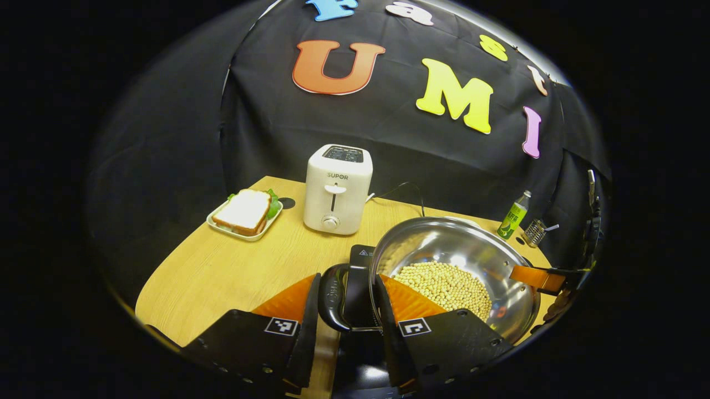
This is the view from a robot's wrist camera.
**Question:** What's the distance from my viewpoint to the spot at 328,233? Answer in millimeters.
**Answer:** 355 millimeters

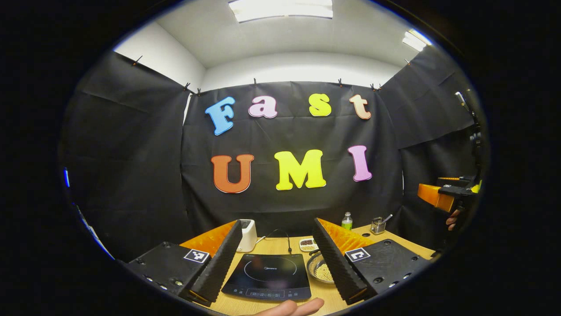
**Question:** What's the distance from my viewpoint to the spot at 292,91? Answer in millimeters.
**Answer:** 1139 millimeters

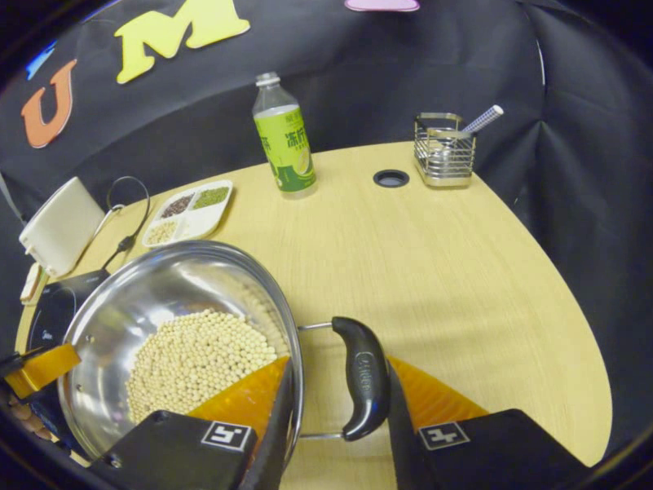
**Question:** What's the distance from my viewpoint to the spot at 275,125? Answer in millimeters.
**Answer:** 302 millimeters

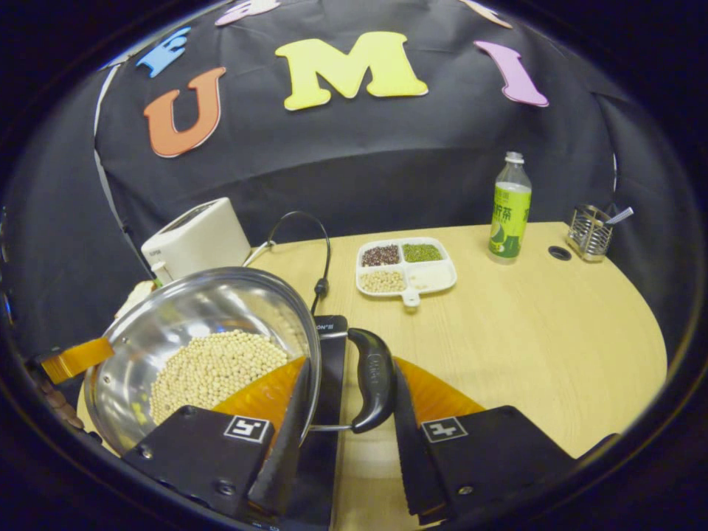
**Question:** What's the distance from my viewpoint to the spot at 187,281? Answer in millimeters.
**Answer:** 225 millimeters

